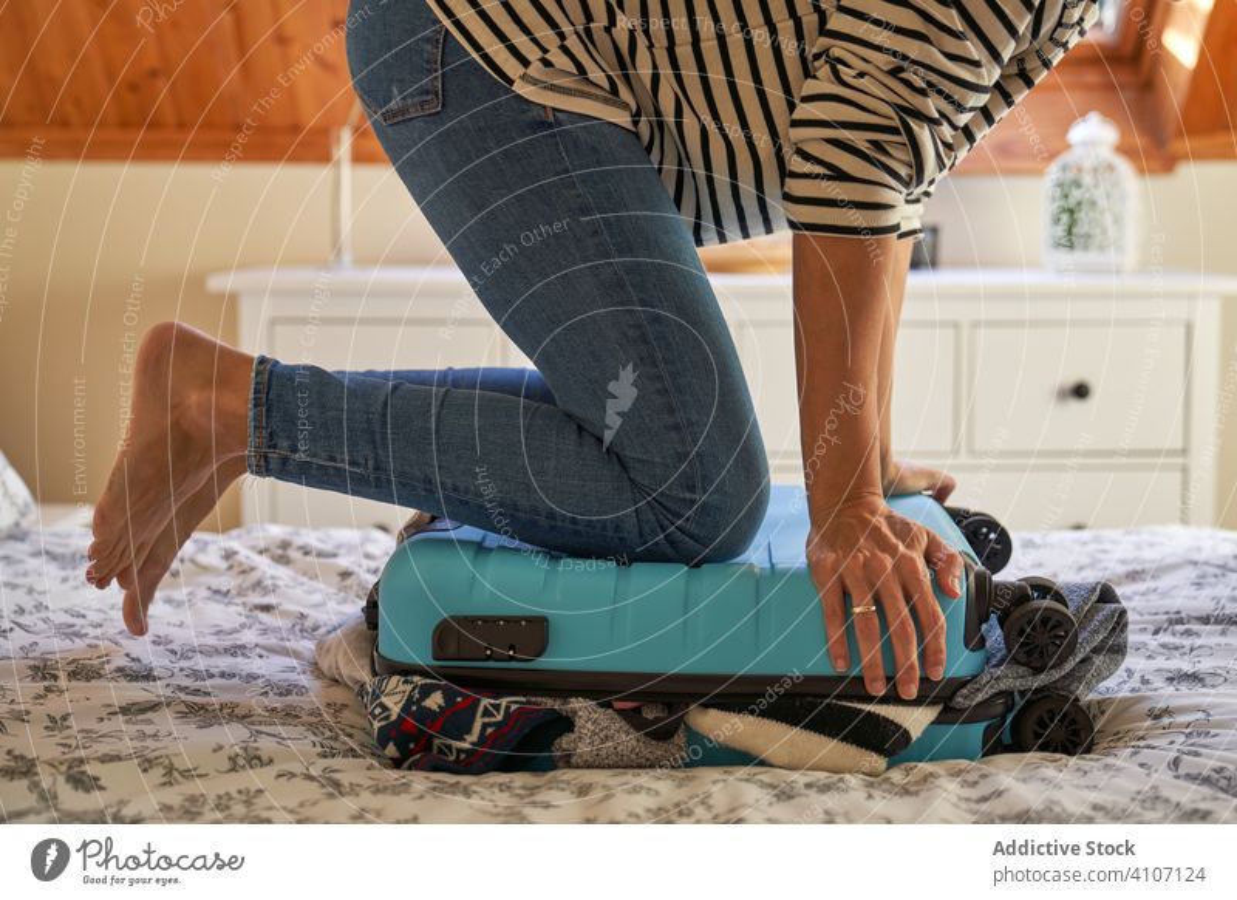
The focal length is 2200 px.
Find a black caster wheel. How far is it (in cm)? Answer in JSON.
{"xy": [1052, 726], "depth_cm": 165.0}
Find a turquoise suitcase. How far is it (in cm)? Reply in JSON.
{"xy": [682, 622], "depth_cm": 164.5}
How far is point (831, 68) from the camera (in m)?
1.669
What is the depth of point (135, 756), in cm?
156.8
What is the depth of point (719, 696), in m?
1.635
